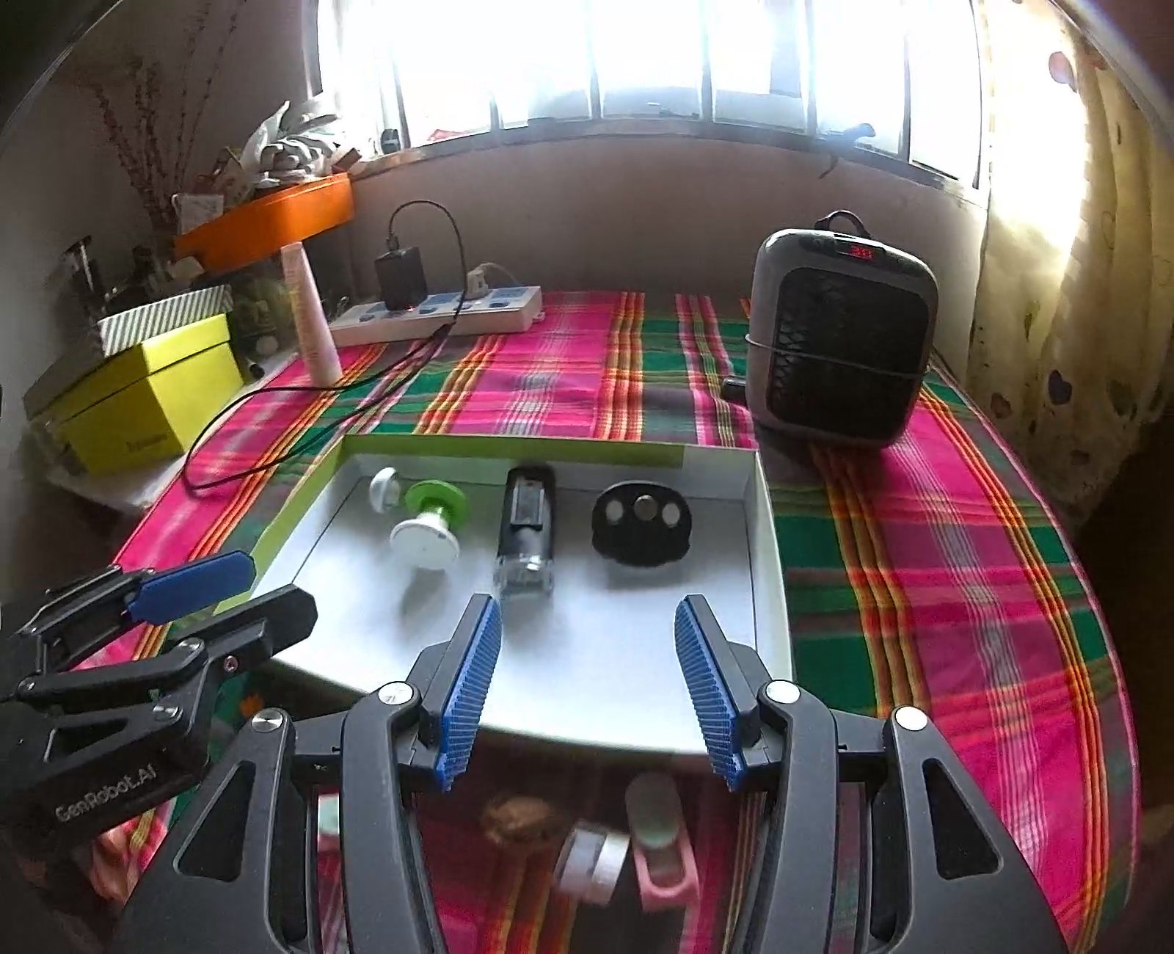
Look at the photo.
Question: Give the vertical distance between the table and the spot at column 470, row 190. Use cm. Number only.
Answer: 13.7

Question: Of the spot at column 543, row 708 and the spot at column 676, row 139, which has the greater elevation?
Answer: spot at column 676, row 139

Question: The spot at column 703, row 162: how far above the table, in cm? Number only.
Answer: 16.1

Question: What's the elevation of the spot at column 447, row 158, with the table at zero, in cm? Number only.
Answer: 19.1

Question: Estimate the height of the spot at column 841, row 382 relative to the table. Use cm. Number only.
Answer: 5.2

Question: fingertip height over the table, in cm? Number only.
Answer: 5.6

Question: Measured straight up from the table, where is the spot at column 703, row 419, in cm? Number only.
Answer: 0.0

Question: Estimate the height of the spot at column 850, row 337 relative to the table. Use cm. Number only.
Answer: 8.1

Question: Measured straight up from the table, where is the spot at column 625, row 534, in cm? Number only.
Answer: 1.5

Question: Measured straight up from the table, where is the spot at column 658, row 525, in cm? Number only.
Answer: 1.7

